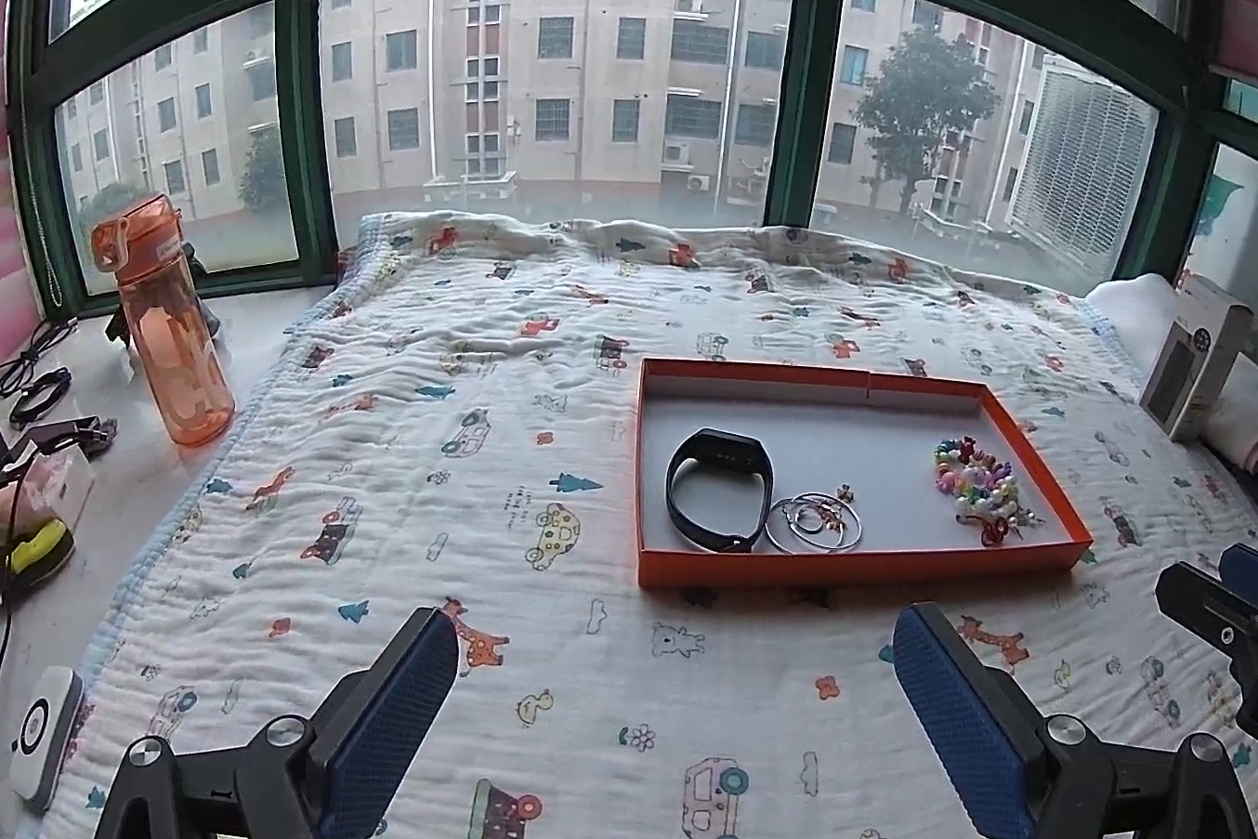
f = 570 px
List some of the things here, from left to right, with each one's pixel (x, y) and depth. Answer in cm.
- black fitness band: [715, 448]; 36.7 cm
- silver bracelet: [807, 515]; 34.7 cm
- orange shallow box: [820, 428]; 42.0 cm
- colorful bead bracelet: [985, 488]; 36.5 cm

